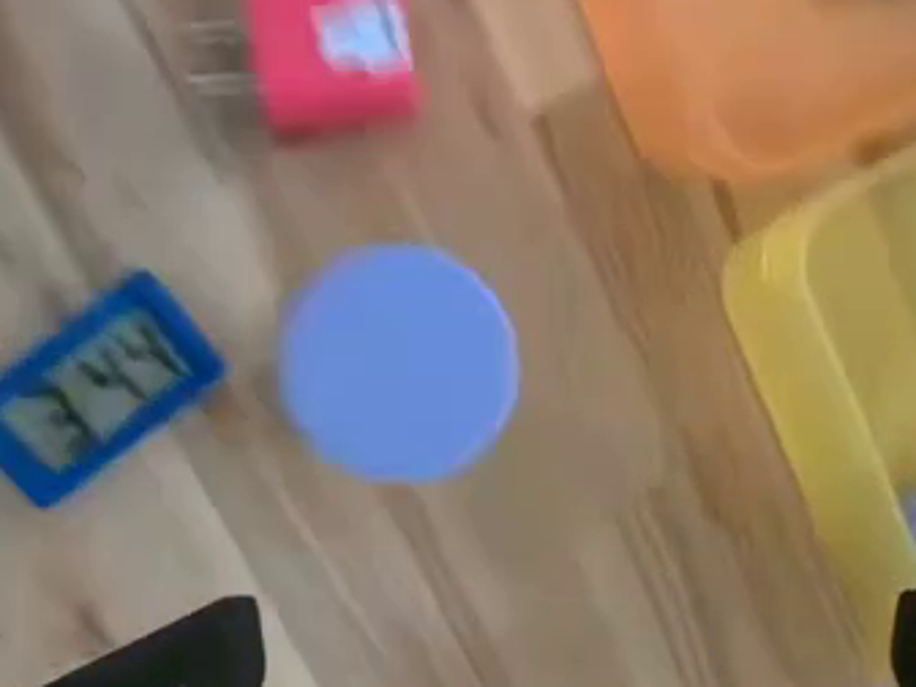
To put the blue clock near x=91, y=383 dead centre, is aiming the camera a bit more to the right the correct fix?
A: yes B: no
B
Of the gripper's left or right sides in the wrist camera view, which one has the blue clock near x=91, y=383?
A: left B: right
A
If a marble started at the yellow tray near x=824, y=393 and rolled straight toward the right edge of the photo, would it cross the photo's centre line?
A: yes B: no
B
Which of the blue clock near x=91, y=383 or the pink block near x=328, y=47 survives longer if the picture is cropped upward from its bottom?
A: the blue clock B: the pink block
B
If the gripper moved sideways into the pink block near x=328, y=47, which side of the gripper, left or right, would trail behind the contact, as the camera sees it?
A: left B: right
B
